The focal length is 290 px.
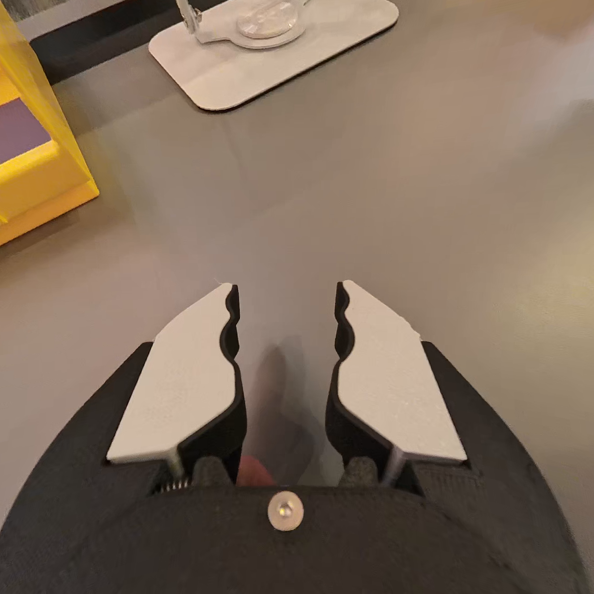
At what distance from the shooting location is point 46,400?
0.545ft

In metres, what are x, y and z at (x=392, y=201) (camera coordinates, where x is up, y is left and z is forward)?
(0.066, -0.067, 0.208)

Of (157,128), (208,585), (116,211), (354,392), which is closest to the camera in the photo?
(208,585)

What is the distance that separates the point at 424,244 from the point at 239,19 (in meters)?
0.307

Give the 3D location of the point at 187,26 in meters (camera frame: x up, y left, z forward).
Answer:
(0.266, 0.109, 0.296)

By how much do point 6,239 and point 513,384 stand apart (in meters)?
0.347

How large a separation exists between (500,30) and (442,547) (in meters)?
0.400

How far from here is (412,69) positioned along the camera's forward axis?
0.879ft

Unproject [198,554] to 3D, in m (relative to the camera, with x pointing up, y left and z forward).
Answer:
(-0.039, 0.015, 0.042)

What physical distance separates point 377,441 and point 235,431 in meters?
0.034

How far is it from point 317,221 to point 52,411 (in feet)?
0.662

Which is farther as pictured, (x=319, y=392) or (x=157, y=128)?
(x=157, y=128)

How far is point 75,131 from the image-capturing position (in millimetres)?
273

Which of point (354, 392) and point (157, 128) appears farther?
point (157, 128)

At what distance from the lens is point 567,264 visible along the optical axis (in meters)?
0.178

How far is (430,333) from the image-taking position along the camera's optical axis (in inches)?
6.54

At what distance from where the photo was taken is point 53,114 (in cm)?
21.1

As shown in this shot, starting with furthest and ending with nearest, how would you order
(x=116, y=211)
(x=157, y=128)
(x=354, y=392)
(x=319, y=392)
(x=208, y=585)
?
1. (x=157, y=128)
2. (x=116, y=211)
3. (x=319, y=392)
4. (x=354, y=392)
5. (x=208, y=585)

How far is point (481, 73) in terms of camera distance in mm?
257

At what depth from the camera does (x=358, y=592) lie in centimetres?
3.9

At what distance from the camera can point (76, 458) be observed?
57mm

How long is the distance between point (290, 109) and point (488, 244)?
194 millimetres

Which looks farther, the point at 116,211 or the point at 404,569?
the point at 116,211
